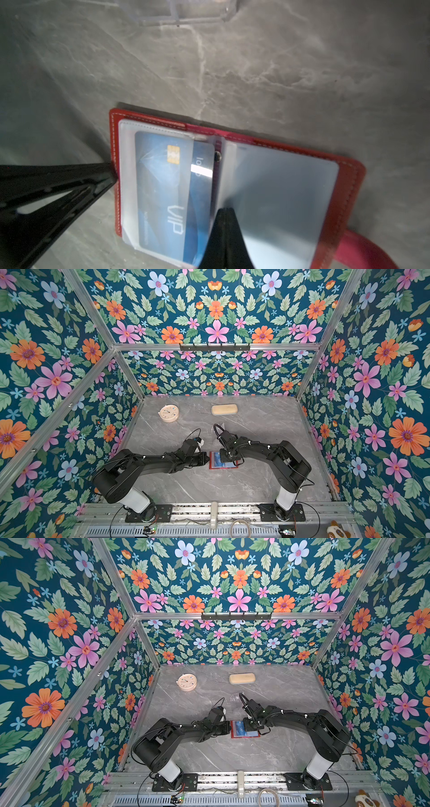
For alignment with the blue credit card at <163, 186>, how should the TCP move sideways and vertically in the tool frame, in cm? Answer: Correction is 3.9cm to the left and 1.1cm up.
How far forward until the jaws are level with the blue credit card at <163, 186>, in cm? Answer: Close to 1.3cm.
